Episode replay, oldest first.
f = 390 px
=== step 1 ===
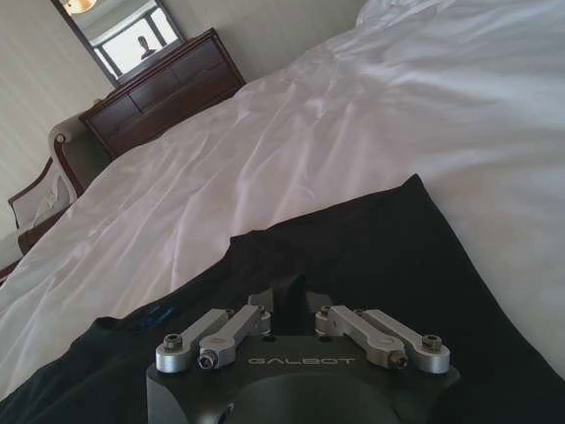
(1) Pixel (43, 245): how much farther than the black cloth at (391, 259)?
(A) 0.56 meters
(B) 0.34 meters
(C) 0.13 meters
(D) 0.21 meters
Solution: A
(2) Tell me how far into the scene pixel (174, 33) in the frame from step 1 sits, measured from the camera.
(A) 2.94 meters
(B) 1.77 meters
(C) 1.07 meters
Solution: A
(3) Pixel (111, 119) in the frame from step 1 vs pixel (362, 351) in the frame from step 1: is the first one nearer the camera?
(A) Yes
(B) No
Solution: B
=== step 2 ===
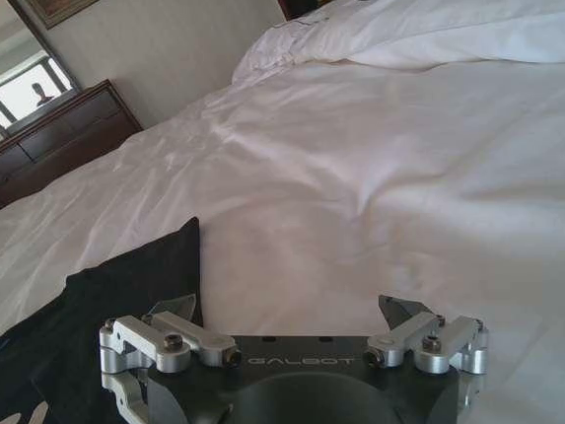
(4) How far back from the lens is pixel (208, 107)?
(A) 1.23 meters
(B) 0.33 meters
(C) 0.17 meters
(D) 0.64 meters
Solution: A
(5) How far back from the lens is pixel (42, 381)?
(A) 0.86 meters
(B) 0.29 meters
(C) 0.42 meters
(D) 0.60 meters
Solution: B
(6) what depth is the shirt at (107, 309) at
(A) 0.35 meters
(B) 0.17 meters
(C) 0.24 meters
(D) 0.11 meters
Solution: A
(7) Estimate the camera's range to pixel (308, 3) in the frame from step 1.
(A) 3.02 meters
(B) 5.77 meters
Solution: A
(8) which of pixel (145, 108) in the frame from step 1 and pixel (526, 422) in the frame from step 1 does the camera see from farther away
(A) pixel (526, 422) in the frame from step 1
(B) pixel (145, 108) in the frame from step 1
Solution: B
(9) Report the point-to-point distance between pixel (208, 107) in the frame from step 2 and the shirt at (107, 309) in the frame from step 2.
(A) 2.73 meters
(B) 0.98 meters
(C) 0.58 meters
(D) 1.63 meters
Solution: B
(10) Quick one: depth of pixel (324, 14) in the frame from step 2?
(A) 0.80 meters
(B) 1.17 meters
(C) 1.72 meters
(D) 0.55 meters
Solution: B
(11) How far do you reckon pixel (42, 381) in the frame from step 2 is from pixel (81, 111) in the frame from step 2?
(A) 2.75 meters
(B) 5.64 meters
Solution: A
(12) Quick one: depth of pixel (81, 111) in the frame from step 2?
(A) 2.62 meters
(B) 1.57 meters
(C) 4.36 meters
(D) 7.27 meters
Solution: A
